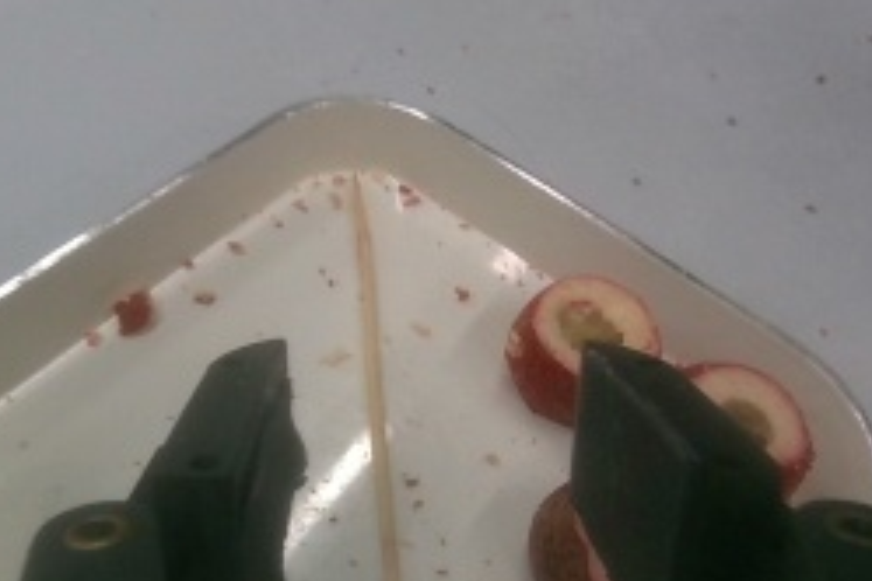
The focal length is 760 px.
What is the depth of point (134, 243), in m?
0.16
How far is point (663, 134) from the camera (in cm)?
22.0
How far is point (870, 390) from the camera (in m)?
0.18
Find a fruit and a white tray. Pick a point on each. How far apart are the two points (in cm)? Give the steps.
Fruit: pixel (586, 309), depth ≈ 15.5 cm
White tray: pixel (8, 425), depth ≈ 14.6 cm
Gap across the image ≈ 11.6 cm
Depth gap = 15.5 - 14.6 = 0.9 cm
Distance = √(gap across the image² + depth gap²) = √(11.6² + 0.9²) = 11.6 cm
